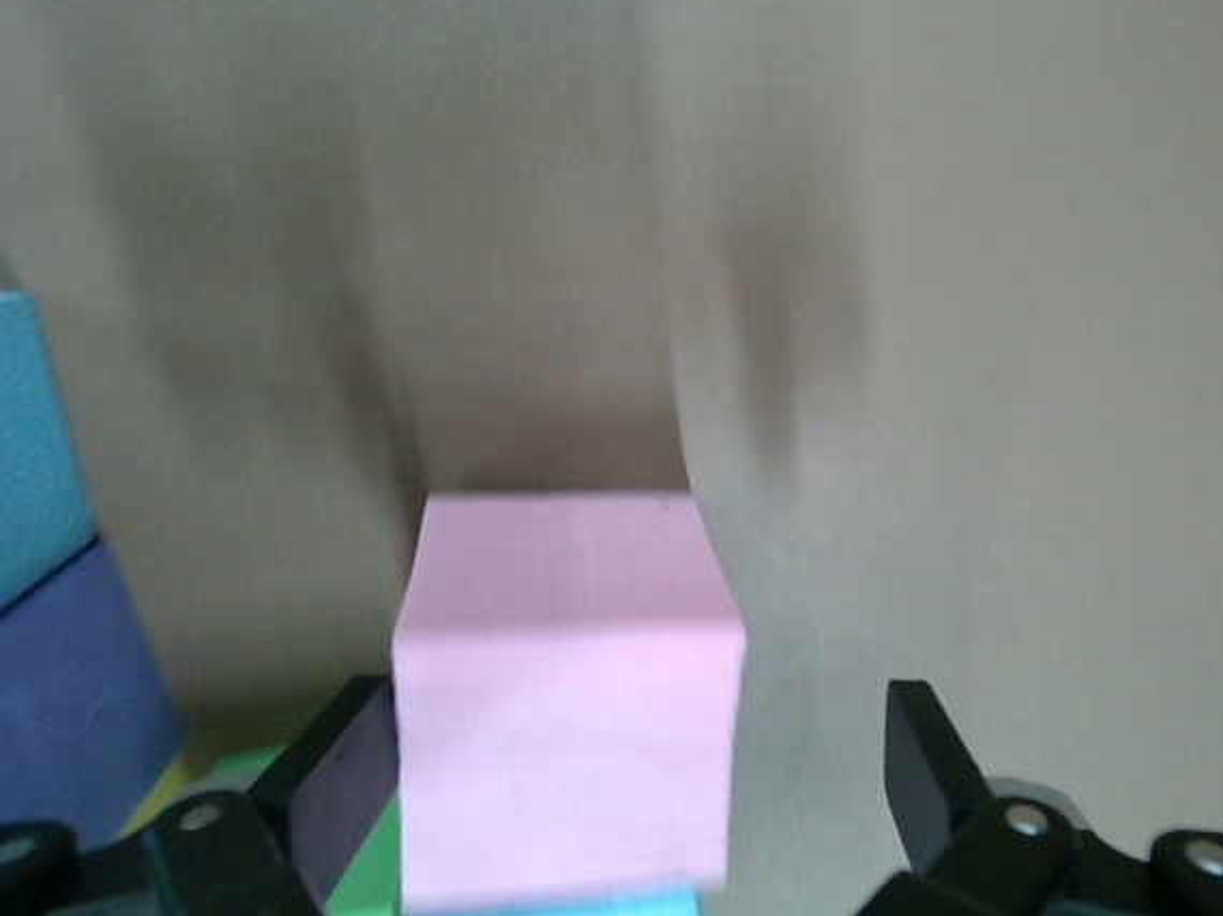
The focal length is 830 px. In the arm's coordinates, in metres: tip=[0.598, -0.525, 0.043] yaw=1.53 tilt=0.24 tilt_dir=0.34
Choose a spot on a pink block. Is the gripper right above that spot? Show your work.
Pink block: at (569, 696)
Going straight down, the gripper lands at: (641, 726)
Offset right in the picture ≈ -0.013 m
Offset up in the picture ≈ 0.017 m
Picture right, in the arm's axes = (cos(yaw), sin(yaw)) = (cos(1.53), sin(1.53)) = (0.041, 0.999)
Picture up, in the arm's axes = (-sin(yaw), cos(yaw)) = (-0.999, 0.041)
Move = offset right * picture right + offset up * picture up = -0.013 * (0.041, 0.999) + 0.017 * (-0.999, 0.041) = (-0.018, -0.012) m
Goal = tip + move = (0.598, -0.525) + (-0.018, -0.012) = (0.580, -0.537) m
Distance to move = sqrt((-0.018)^2 + (-0.012)^2) = 0.022 m
Lined up (within 0.02 m)? 0.022 >= 0.02, so no
